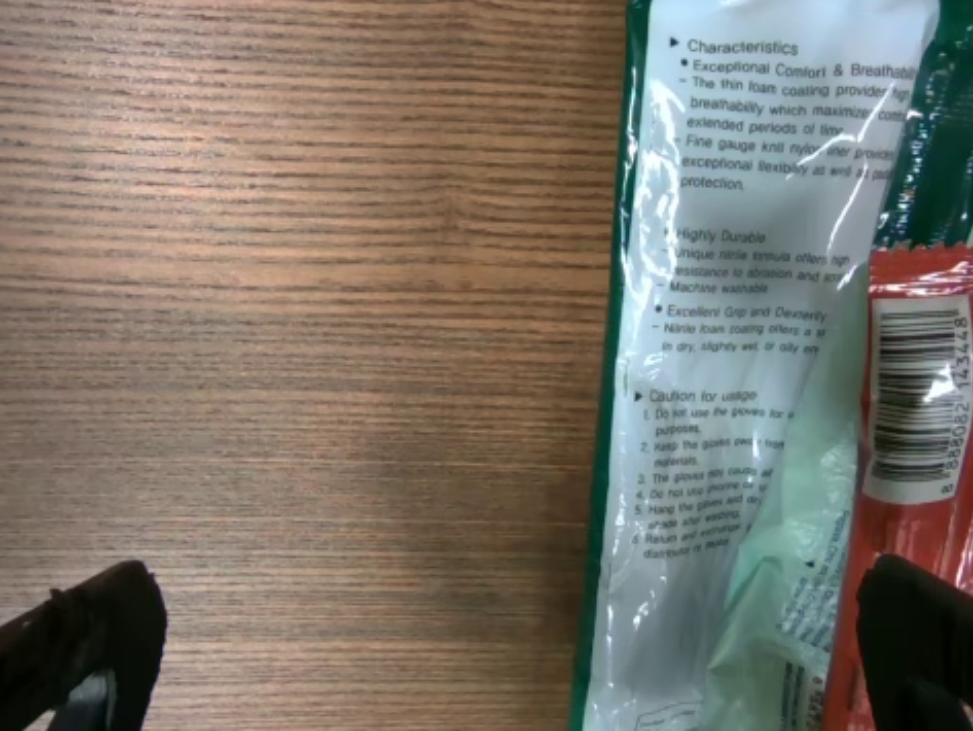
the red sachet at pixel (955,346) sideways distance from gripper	6.6 cm to the right.
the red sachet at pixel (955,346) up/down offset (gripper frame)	3.2 cm up.
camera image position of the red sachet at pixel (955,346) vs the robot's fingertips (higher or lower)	Higher.
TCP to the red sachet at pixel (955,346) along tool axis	1.7 cm.
